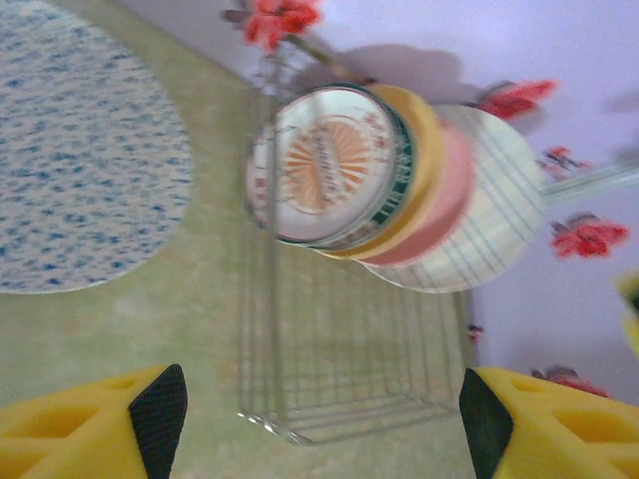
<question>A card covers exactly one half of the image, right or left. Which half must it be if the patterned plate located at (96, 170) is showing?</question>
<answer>right</answer>
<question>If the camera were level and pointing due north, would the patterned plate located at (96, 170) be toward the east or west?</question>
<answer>west</answer>
